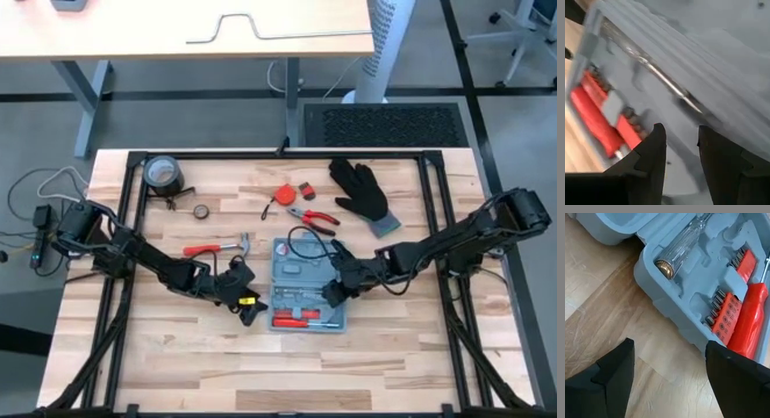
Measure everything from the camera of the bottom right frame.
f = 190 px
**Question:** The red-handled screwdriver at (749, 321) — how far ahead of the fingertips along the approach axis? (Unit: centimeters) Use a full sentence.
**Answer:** The red-handled screwdriver at (749, 321) lies ahead of the gripper tips, along the gripper axis, by 4.2 centimeters.

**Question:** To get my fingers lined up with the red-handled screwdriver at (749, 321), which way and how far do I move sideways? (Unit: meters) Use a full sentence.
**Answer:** To be in line with the red-handled screwdriver at (749, 321), the fingertips should slide 0.066 meters right.

